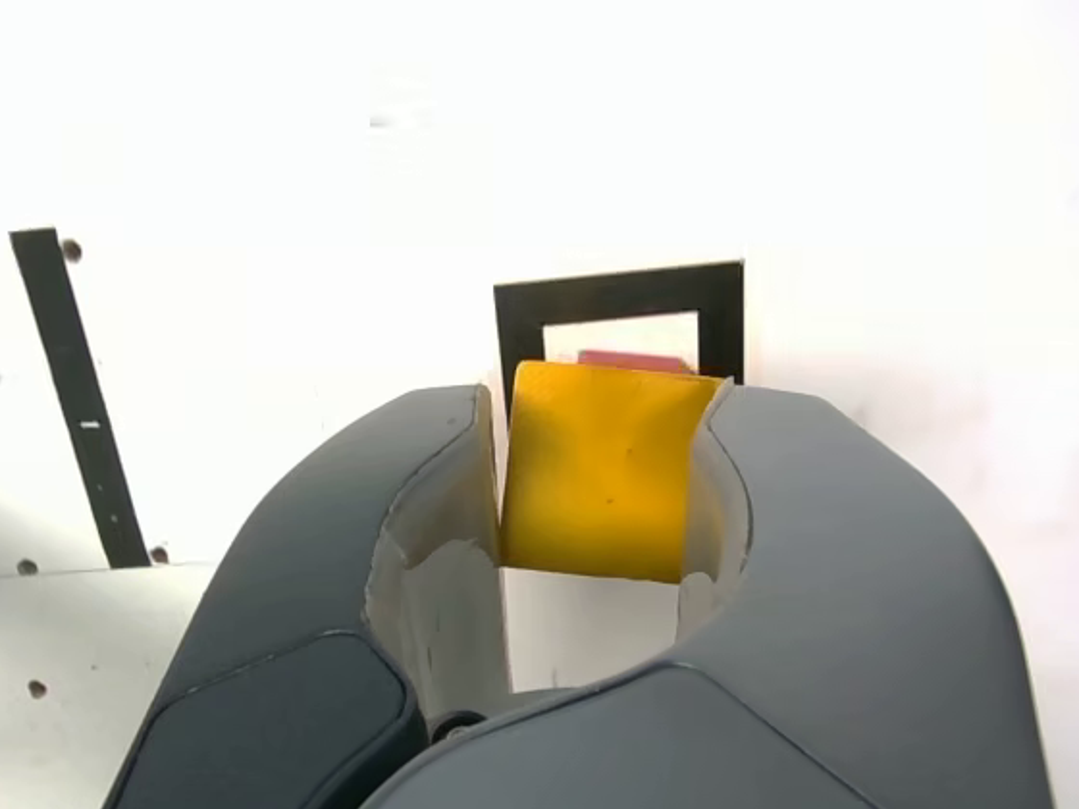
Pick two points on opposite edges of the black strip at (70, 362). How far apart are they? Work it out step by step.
Real size: about 14.8 cm
Edge pixels: (31, 229), (130, 566)
Size in pixels = sqrt((130 - 31)^2 + (566 - 229)^2) = 351 px
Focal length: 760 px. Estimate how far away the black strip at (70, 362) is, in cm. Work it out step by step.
Distance = focal length * real size / size in pixels = 760 * 14.8 / 351 = 32.0 cm
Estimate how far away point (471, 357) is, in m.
0.306
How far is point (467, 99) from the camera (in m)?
0.276
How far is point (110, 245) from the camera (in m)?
0.298
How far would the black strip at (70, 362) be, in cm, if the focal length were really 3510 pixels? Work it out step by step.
Distance = focal length * real size / size in pixels = 3510 * 14.8 / 351 = 148.0 cm
